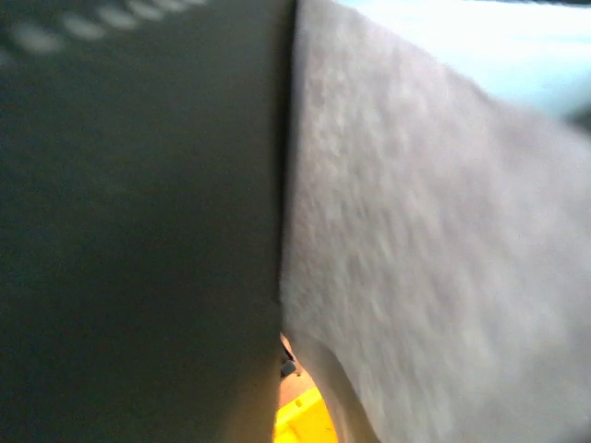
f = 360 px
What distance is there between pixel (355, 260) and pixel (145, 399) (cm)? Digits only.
3.8
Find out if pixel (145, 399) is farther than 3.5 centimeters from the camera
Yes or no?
yes
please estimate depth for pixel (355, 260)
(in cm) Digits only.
6.1
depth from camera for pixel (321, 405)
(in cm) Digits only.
31.4
